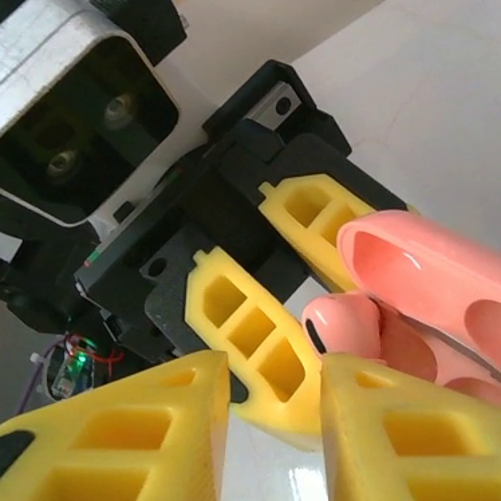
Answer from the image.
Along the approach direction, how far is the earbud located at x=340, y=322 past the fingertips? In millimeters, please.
Approx. 14 mm.
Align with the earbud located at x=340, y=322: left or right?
Right.
